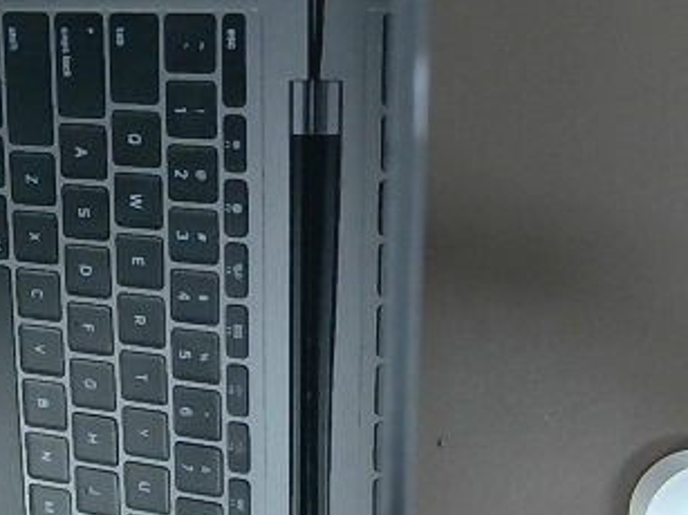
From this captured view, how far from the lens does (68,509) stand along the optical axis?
361 mm

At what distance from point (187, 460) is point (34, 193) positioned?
102 millimetres

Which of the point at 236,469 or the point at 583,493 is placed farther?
the point at 583,493

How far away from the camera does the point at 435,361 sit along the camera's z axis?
42.6cm

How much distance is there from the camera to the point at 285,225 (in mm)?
313

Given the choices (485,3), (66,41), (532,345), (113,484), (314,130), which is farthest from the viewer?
(532,345)

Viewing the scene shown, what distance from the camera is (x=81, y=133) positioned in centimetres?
33.1

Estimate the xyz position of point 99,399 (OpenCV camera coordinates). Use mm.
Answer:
(-83, 48, 348)

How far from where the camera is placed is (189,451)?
0.34m

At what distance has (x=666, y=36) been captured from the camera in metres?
0.41

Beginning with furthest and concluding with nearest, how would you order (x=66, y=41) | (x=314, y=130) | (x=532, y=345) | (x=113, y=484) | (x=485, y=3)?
(x=532, y=345) → (x=485, y=3) → (x=113, y=484) → (x=66, y=41) → (x=314, y=130)

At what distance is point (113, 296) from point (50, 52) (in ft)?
0.27

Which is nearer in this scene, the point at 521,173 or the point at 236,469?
the point at 236,469

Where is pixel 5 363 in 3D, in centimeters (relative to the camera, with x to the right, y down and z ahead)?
(-11.8, 3.7, 35.7)

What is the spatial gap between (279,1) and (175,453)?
15.0 centimetres

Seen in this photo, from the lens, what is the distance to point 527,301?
427 mm

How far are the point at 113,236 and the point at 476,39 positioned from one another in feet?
0.52

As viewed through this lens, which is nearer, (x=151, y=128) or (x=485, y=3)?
(x=151, y=128)

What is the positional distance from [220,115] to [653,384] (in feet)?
0.78

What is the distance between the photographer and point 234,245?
320 mm

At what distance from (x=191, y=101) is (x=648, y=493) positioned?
0.27m

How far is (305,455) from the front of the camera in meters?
0.32

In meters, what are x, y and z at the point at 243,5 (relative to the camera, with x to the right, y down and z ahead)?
(-0.030, -0.075, 0.307)
